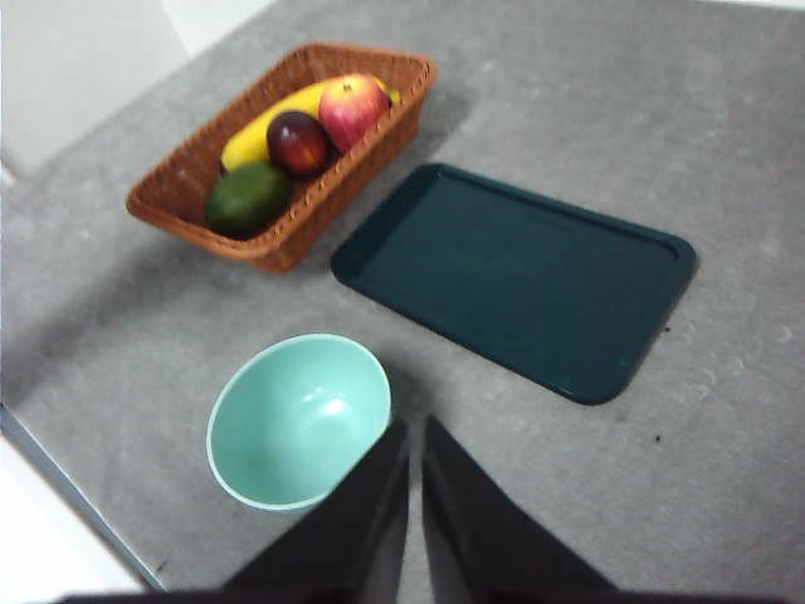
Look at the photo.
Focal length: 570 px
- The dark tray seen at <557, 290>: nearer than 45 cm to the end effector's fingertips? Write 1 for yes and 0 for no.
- 1
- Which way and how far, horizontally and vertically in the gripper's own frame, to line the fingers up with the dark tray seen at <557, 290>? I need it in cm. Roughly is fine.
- Aligning the claw with the dark tray seen at <557, 290> in gripper coordinates takes 11 cm right and 8 cm down.
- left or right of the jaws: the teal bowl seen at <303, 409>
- Left, judging by the image.
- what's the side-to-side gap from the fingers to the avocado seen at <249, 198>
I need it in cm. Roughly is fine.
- 15 cm left to line up with the avocado seen at <249, 198>.
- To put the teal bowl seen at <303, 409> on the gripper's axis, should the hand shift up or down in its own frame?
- In the gripper frame, pointing straight at the teal bowl seen at <303, 409> requires the gripper to move down.
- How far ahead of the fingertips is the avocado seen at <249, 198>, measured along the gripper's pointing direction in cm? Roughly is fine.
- 41 cm.
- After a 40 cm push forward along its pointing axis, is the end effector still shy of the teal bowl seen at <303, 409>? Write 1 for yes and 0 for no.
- 0
